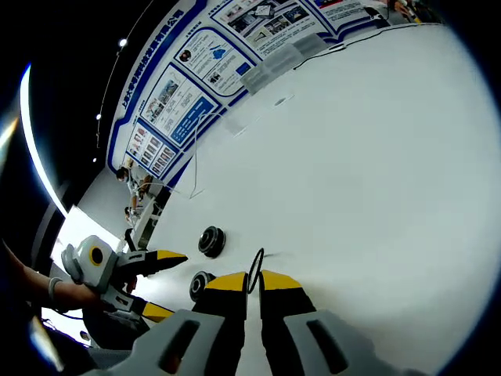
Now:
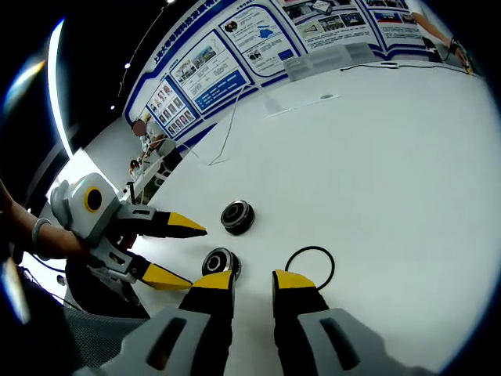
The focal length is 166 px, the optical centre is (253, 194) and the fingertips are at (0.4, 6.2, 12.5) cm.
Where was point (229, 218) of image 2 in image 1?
[204, 244]
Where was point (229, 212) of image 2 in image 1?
[203, 239]
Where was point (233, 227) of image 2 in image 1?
[208, 251]
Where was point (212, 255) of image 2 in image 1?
[195, 279]
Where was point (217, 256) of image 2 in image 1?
[197, 279]
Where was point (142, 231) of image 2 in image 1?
[140, 272]
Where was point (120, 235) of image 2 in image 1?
[124, 282]
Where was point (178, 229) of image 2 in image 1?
[167, 261]
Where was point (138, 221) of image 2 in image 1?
[135, 263]
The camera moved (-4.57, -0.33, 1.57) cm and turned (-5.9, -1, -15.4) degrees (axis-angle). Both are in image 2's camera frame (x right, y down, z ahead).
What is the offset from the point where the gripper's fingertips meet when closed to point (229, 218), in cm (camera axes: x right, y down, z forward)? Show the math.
In image 1: (204, 244)
Lens distortion: too large to triangulate
Estimated depth ≈ 19.9 cm
Right of the camera = (x − centre x) × depth / focal length = (229 − 253) × 19.9 / 166 = -2.9 cm
Down from the camera = (y − centre y) × depth / focal length = (218 − 194) × 19.9 / 166 = 2.9 cm
From the fingertips = (right, down, depth) − fingertips = (-2.9, 2.9, 19.9) − (0.4, 6.2, 12.5) = (-3.3, -3.3, 7.4) cm
Would closing now pinch that exact spot? no
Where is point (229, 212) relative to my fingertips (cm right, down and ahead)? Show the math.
In image 1: (203, 239)
Lens distortion: too large to triangulate
Estimated depth ≈ 20.6 cm
Right of the camera = (x − centre x) × depth / focal length = (229 − 253) × 20.6 / 166 = -3.0 cm
Down from the camera = (y − centre y) × depth / focal length = (212 − 194) × 20.6 / 166 = 2.2 cm
From the fingertips = (right, down, depth) − fingertips = (-3.0, 2.2, 20.6) − (0.4, 6.2, 12.5) = (-3.4, -4.0, 8.1) cm
Would closing now pinch that exact spot? no
